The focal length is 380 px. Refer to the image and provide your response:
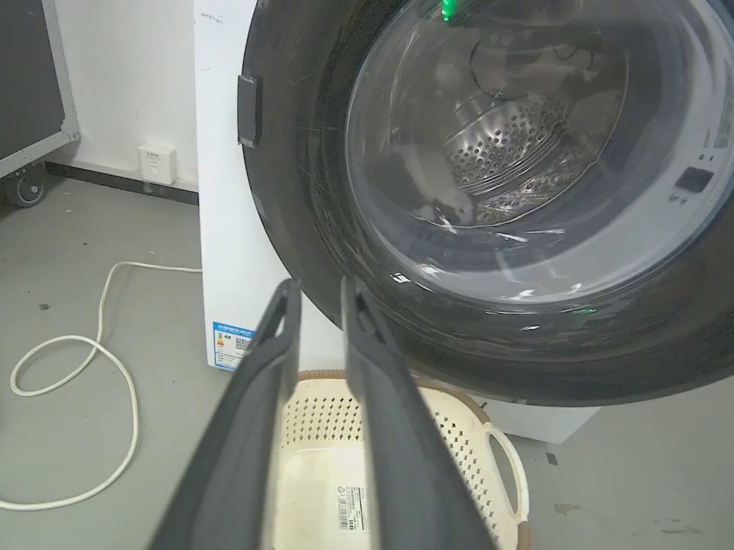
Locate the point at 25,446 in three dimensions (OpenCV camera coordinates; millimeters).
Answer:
(-494, 252, 479)

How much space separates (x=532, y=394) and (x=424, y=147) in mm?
293

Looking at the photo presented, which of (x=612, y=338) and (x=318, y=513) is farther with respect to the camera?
(x=318, y=513)

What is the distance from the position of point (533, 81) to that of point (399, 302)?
0.27m

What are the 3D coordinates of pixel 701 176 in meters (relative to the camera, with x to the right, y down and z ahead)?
(0.334, -0.099, 0.393)

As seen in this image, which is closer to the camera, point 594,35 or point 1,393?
point 594,35

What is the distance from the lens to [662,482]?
683 millimetres

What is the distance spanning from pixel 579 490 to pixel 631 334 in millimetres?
372

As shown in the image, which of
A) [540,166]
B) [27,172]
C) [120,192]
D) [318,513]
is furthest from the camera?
[120,192]

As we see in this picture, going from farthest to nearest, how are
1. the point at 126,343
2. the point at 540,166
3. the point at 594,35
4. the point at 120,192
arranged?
1. the point at 120,192
2. the point at 126,343
3. the point at 540,166
4. the point at 594,35

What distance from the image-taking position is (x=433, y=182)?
0.43 m

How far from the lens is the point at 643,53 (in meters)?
0.34

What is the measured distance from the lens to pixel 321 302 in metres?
0.46

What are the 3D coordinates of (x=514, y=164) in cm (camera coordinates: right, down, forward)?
(15.8, -12.0, 42.0)

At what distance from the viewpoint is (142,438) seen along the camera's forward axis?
0.53 metres

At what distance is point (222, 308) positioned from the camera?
534 millimetres

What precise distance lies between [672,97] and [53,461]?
2.788 ft

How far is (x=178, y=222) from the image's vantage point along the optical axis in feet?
3.24

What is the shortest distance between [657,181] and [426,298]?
0.26 meters

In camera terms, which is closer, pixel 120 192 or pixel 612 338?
pixel 612 338

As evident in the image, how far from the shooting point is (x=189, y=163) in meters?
1.00

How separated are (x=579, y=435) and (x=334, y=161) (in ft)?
2.23

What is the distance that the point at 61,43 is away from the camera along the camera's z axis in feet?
2.67
